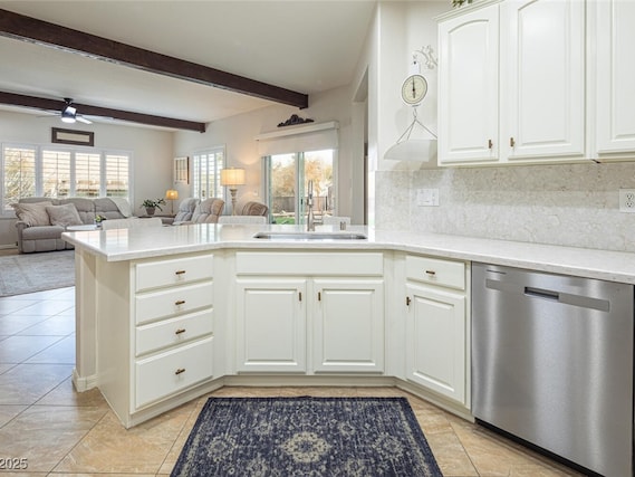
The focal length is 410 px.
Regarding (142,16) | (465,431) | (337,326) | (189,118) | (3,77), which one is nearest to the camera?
(465,431)

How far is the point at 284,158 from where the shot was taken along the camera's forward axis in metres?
7.26

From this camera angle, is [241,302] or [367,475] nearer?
[367,475]

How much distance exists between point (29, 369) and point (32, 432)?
92 centimetres

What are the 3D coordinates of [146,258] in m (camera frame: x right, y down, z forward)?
(-0.82, 0.10, 1.97)

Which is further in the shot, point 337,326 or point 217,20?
point 217,20

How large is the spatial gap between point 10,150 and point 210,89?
4.98 meters

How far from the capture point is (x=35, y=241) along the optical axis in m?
7.70

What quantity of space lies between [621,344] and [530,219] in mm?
967

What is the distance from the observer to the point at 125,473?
1671 mm

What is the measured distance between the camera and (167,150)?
10615mm

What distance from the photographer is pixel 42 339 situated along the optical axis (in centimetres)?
330

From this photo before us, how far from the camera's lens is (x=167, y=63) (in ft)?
16.2

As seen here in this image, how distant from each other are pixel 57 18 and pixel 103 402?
3684 mm

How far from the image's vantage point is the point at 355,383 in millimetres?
2471

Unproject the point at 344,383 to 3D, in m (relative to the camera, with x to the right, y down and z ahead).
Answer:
(0.16, 0.87, 2.47)

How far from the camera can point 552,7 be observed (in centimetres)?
187

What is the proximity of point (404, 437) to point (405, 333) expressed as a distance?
22.0 inches

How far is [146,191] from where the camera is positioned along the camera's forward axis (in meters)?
10.4

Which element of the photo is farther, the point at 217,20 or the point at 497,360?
the point at 217,20

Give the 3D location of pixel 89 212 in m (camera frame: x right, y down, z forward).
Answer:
(-4.97, -0.56, 8.99)

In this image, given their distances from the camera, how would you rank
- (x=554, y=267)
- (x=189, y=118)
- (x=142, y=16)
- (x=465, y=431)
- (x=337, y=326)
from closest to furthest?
(x=554, y=267) → (x=465, y=431) → (x=337, y=326) → (x=142, y=16) → (x=189, y=118)

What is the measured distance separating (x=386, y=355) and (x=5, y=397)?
7.19ft
